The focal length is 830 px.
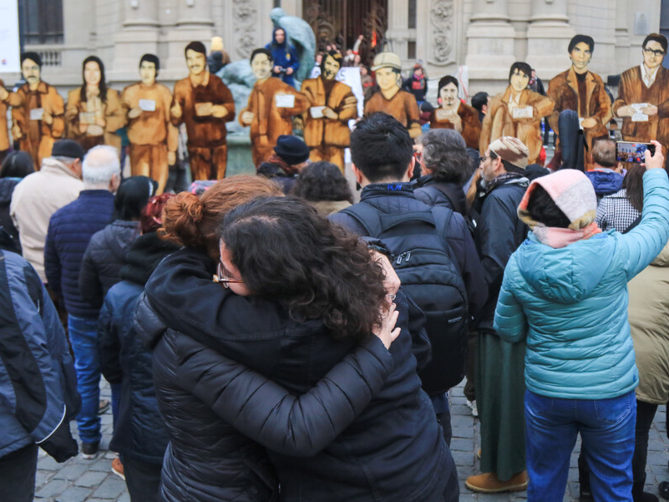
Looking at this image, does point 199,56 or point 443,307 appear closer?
point 443,307

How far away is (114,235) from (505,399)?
2.20 meters

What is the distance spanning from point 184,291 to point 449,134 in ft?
9.40

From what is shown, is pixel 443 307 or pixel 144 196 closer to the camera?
pixel 443 307

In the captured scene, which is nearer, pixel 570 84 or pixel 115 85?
pixel 570 84

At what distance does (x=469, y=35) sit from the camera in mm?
15848

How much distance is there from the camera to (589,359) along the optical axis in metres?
3.18

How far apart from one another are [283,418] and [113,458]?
3.31 meters

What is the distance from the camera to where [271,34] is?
17.0 metres

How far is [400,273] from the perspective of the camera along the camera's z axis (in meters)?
3.15

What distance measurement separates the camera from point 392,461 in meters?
2.01

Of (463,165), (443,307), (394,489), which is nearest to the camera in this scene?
(394,489)

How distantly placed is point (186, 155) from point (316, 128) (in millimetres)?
2262

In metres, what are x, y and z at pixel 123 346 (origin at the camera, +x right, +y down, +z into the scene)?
(-0.87, 0.39, 3.42)

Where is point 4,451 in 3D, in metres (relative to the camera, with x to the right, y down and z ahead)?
(-1.18, 0.72, 2.98)

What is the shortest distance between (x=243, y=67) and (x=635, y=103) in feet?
20.9

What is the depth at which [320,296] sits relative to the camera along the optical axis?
1882 mm

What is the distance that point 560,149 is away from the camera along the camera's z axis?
836 centimetres

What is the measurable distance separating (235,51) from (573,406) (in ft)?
48.7

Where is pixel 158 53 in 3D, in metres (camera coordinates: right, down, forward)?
(-3.64, -4.07, 17.14)

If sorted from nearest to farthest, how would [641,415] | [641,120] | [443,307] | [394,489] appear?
1. [394,489]
2. [443,307]
3. [641,415]
4. [641,120]

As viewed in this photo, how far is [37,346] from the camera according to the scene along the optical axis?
3.07 meters

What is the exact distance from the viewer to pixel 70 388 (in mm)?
3349
